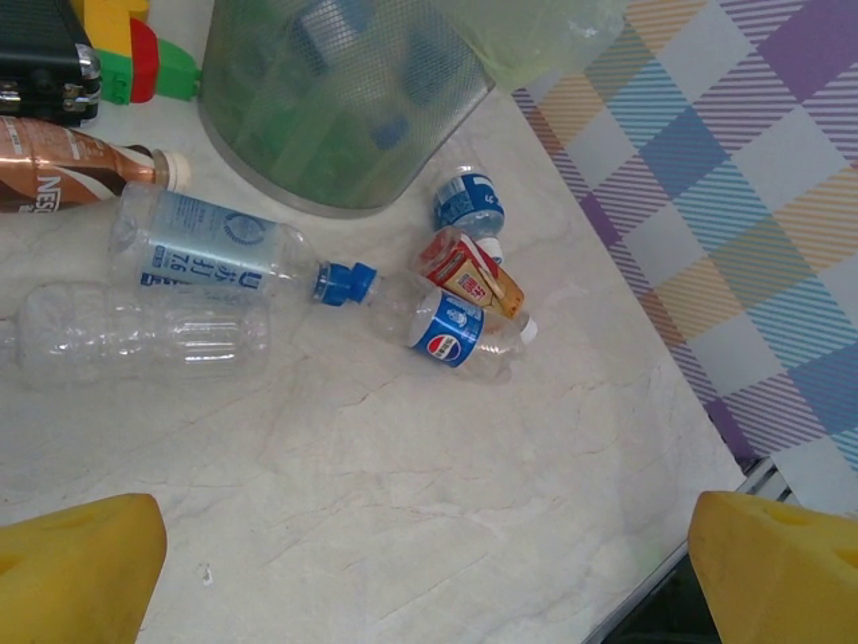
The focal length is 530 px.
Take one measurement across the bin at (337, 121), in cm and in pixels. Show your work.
True span ≈ 22.7 cm
Opposite edges: (203, 107), (473, 107)
Span in pixels = 473 - 203 = 270 px
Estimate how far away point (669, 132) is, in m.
0.710
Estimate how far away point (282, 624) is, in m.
0.306
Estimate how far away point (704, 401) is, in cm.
73.1
